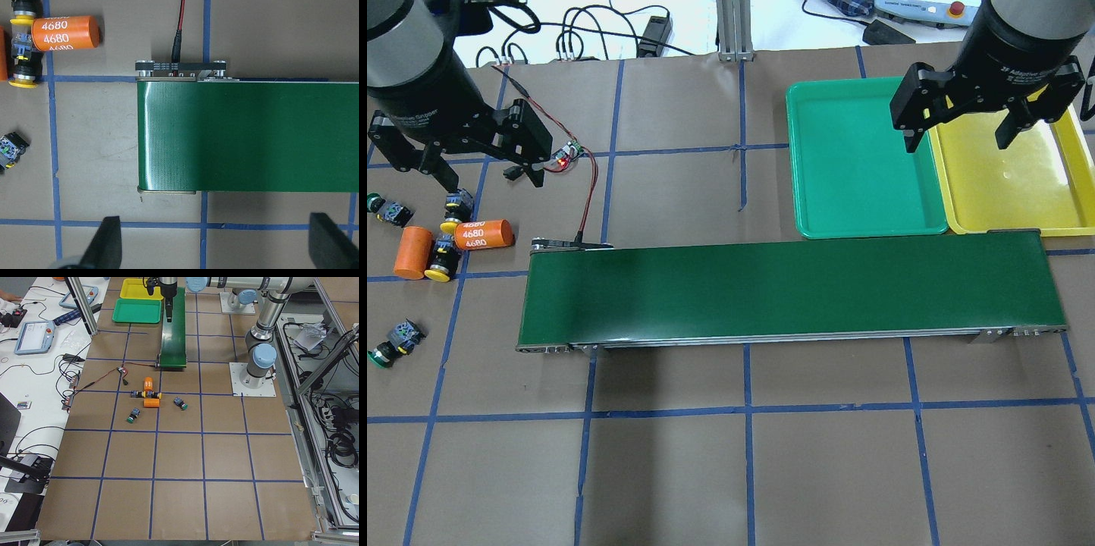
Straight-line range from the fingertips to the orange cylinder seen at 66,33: 35.9 centimetres.
